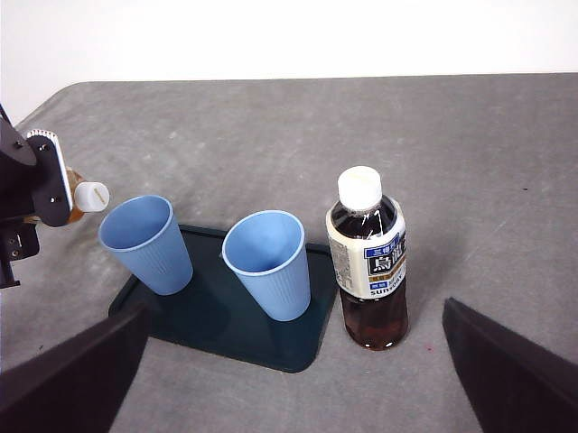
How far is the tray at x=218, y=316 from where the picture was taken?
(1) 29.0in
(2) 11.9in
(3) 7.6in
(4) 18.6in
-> 4
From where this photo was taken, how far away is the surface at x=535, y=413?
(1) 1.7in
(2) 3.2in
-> 2
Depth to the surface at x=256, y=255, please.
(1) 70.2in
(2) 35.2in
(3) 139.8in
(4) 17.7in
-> 4
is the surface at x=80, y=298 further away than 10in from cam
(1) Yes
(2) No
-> 1
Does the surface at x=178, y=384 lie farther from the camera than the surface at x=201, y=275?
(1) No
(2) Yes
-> 1
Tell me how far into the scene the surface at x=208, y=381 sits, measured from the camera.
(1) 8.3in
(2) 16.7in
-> 2
